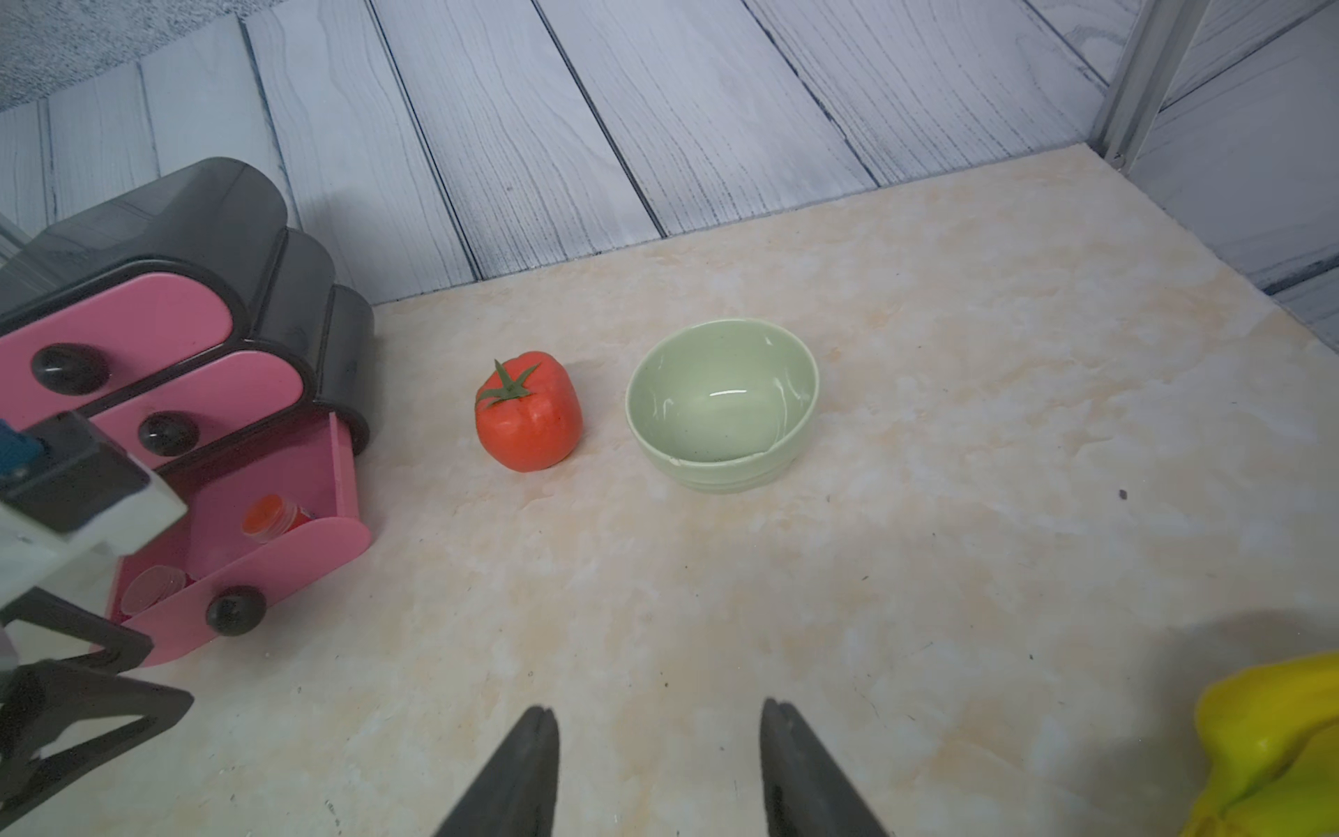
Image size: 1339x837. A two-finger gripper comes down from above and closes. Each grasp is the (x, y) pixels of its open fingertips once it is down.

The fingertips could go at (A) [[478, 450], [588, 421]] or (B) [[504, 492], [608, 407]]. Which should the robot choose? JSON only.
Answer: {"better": "A", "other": "slips"}

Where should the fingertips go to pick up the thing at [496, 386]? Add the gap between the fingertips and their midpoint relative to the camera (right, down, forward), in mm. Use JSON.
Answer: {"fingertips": [[474, 453], [583, 379]], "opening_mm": 90, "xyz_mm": [-94, -18, 336]}

